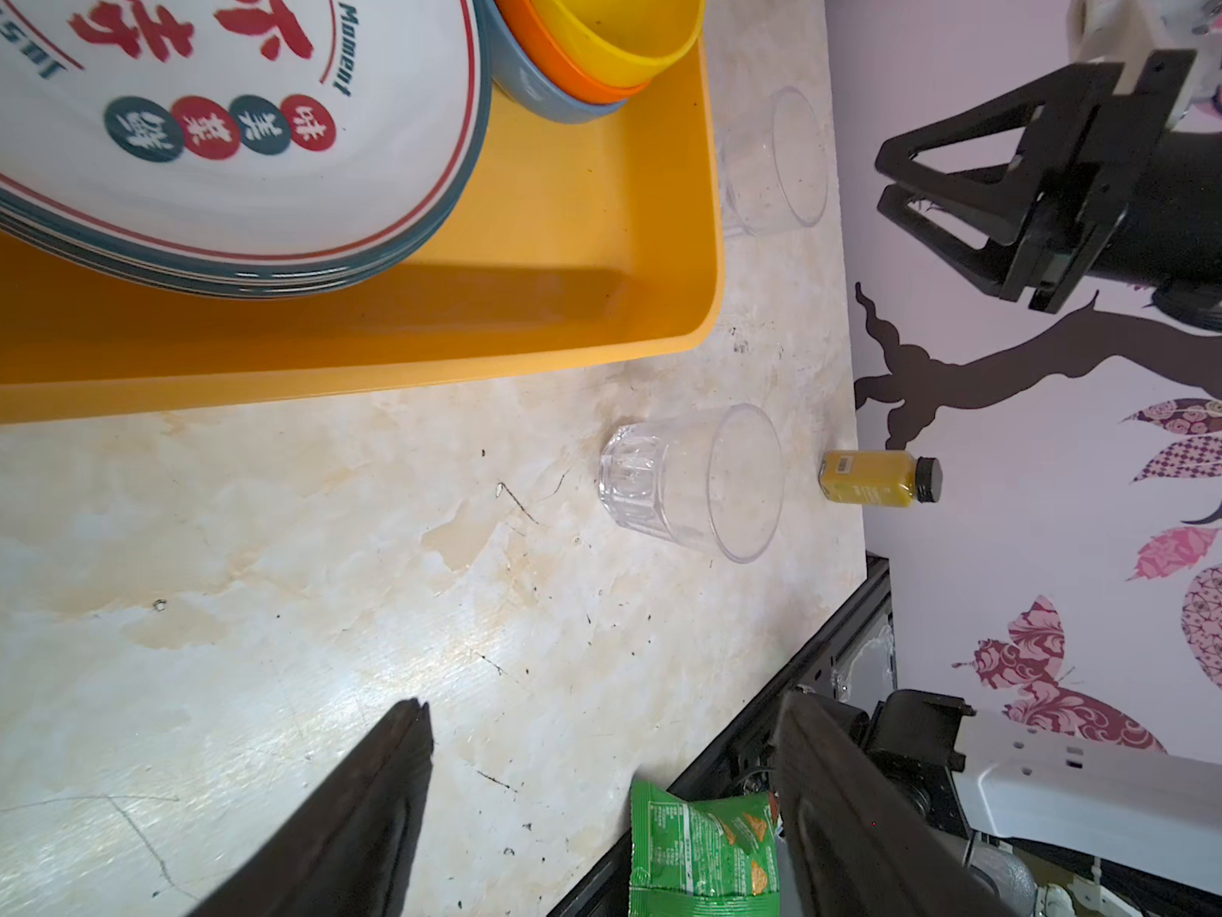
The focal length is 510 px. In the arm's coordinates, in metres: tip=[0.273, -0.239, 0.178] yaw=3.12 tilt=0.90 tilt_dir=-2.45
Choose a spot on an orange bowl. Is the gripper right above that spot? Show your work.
Orange bowl: pixel (583, 78)
Where the gripper would land: (315, 589)
Error right in the picture ≈ 0.089 m
Error up in the picture ≈ 0.219 m
Picture right, in the arm's axes = (cos(yaw), sin(yaw)) = (cos(3.12), sin(3.12)) = (-1.000, 0.022)
Picture up, in the arm's axes = (-sin(yaw), cos(yaw)) = (-0.022, -1.000)
Move = error right × picture right + error up × picture up = 0.089 × (-1.000, 0.022) + 0.219 × (-0.022, -1.000) = (-0.094, -0.217) m
New position = tip + move = (0.273, -0.239) + (-0.094, -0.217) = (0.179, -0.456) m
Distance to move = √((-0.094)² + (-0.217)²) = 0.236 m
Lined up (within 0.02 m)? 0.236 ≥ 0.02, so no
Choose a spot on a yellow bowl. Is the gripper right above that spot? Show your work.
Yellow bowl: pixel (628, 59)
Where the gripper would land: (315, 589)
Error right in the picture ≈ 0.096 m
Error up in the picture ≈ 0.219 m
Picture right, in the arm's axes = (cos(yaw), sin(yaw)) = (cos(3.12), sin(3.12)) = (-1.000, 0.022)
Picture up, in the arm's axes = (-sin(yaw), cos(yaw)) = (-0.022, -1.000)
Move = error right × picture right + error up × picture up = 0.096 × (-1.000, 0.022) + 0.219 × (-0.022, -1.000) = (-0.101, -0.217) m
New position = tip + move = (0.273, -0.239) + (-0.101, -0.217) = (0.172, -0.456) m
Distance to move = √((-0.101)² + (-0.217)²) = 0.239 m
Lined up (within 0.02 m)? 0.239 ≥ 0.02, so no
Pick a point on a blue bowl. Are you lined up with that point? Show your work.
Blue bowl: pixel (522, 81)
Where the gripper would land: (315, 589)
Error right in the picture ≈ 0.071 m
Error up in the picture ≈ 0.222 m
Picture right, in the arm's axes = (cos(yaw), sin(yaw)) = (cos(3.12), sin(3.12)) = (-1.000, 0.022)
Picture up, in the arm's axes = (-sin(yaw), cos(yaw)) = (-0.022, -1.000)
Move = error right × picture right + error up × picture up = 0.071 × (-1.000, 0.022) + 0.222 × (-0.022, -1.000) = (-0.076, -0.220) m
New position = tip + move = (0.273, -0.239) + (-0.076, -0.220) = (0.197, -0.459) m
Distance to move = √((-0.076)² + (-0.220)²) = 0.233 m
Lined up (within 0.02 m)? 0.233 ≥ 0.02, so no
